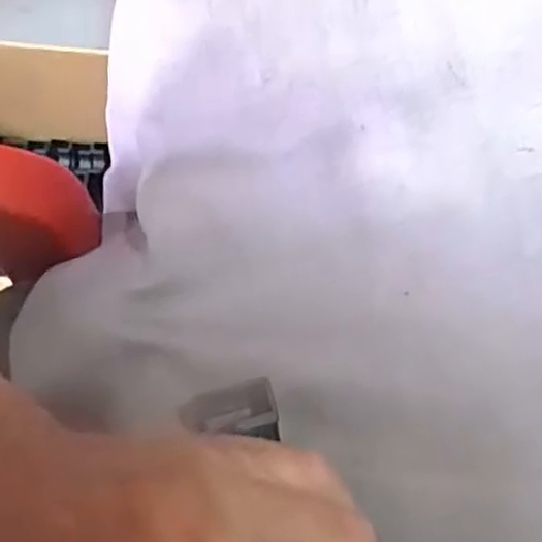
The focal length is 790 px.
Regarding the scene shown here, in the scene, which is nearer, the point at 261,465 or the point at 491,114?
the point at 261,465

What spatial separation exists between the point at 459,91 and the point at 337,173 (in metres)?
0.065

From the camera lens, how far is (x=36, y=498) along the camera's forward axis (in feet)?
0.699

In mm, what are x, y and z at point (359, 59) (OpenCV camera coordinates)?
(36, -86, 316)

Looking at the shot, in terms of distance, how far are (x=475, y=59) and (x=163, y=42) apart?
128mm

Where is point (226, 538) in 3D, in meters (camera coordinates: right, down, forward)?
(-0.011, 0.066, 0.201)

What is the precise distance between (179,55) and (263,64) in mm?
35

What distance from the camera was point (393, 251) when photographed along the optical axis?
0.938 ft

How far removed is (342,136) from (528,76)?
83 mm

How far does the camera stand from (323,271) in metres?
0.283

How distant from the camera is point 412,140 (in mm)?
301

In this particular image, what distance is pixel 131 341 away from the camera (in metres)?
0.272

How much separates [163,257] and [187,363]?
0.133 feet

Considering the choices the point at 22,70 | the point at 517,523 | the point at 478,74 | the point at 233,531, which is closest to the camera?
the point at 233,531

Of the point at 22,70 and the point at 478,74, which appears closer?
the point at 478,74

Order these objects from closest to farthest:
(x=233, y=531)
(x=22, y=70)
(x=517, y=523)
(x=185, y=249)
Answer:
(x=233, y=531) < (x=517, y=523) < (x=185, y=249) < (x=22, y=70)

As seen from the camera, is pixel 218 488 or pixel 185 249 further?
pixel 185 249

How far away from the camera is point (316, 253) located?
28.5 cm

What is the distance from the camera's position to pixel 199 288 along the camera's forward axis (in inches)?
10.90

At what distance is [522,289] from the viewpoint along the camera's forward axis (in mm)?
283

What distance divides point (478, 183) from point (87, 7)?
0.882m

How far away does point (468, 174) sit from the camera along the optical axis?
11.72 inches

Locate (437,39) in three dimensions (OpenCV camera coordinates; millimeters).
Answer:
(69, -96, 324)
